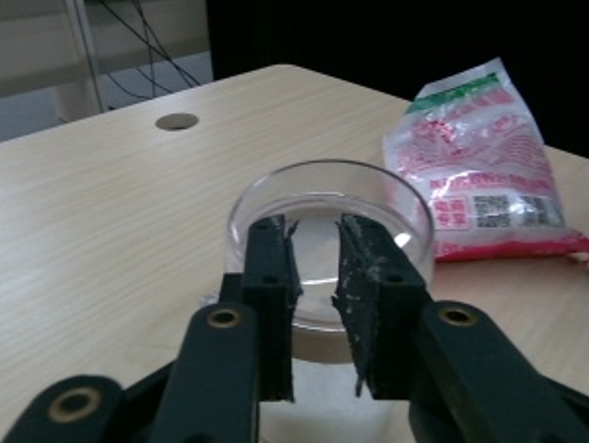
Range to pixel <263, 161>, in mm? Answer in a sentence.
It's roughly 410mm from the lens.
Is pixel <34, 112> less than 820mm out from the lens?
No.
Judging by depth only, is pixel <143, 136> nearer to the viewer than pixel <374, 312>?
No.
